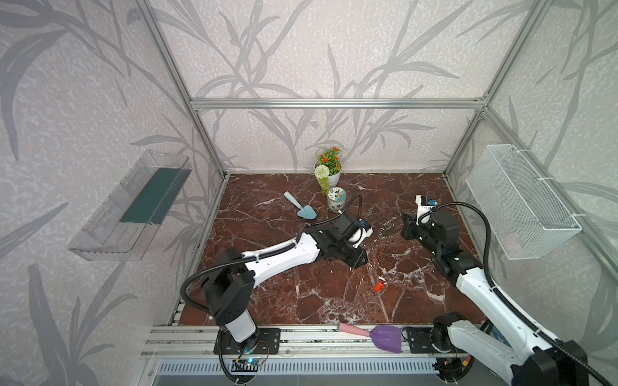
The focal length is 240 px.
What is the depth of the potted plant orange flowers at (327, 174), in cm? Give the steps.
Edges: (327, 152), (327, 195)
Physical span ≈ 20.0 cm
Span in pixels = 195 − 152 = 43 px
Distance from the camera = focal length × physical span ÷ span in pixels = 240 × 20.0 ÷ 43 = 111.6 cm
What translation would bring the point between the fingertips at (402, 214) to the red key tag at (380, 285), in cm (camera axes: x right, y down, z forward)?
-6.3, 26.4, 5.2
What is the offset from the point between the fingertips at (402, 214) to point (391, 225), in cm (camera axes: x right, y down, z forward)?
-3.2, 4.0, 1.7
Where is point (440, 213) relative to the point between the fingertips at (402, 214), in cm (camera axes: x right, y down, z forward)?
4.4, -2.1, -18.1
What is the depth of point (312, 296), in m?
0.84
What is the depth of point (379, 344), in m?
0.75
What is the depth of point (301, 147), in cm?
117.7
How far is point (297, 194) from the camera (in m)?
1.16
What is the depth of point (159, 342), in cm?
76.3
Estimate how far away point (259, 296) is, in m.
0.84
